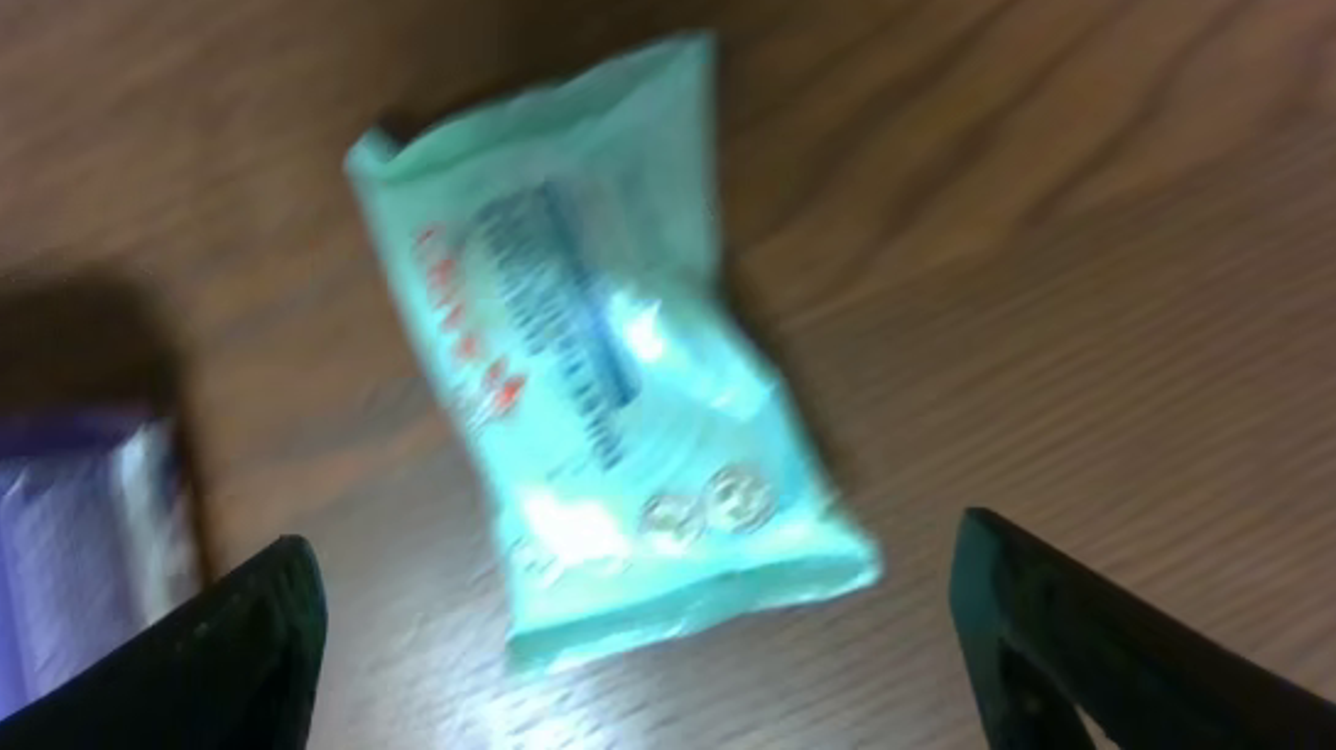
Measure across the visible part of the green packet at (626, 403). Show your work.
Physical size ~ 13.2 cm
Opposite edges: (525, 94), (701, 629)
Size in the image = sqrt((701 - 525)**2 + (629 - 94)**2) = 563 px
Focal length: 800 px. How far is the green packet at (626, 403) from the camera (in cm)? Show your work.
Depth = focal length * physical size / size in the image = 800 * 13.2 / 563 = 18.8 cm
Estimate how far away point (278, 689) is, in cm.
8.4
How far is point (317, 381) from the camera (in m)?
0.192
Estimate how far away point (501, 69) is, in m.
0.190
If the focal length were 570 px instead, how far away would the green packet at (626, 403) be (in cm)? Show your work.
Depth = focal length * physical size / size in the image = 570 * 13.2 / 563 = 13.4 cm
